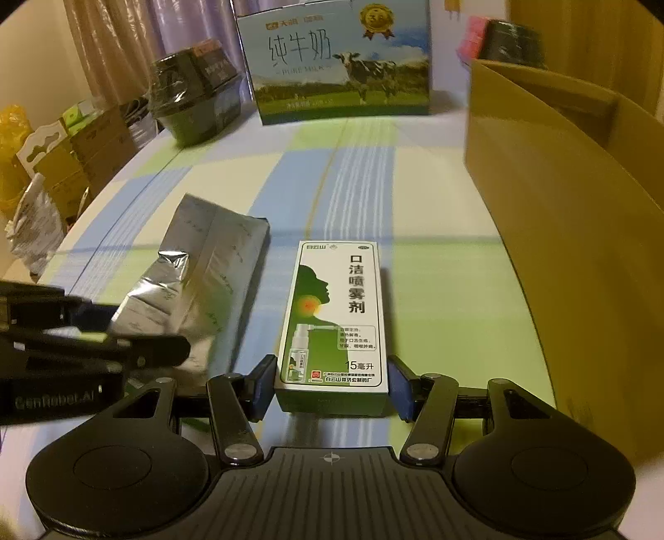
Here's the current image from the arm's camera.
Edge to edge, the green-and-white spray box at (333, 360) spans 1.9 inches.
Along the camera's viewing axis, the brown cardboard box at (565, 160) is 4.7 inches out.
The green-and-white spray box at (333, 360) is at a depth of 5.3 inches.
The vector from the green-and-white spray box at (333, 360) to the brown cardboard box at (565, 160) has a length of 6.2 inches.
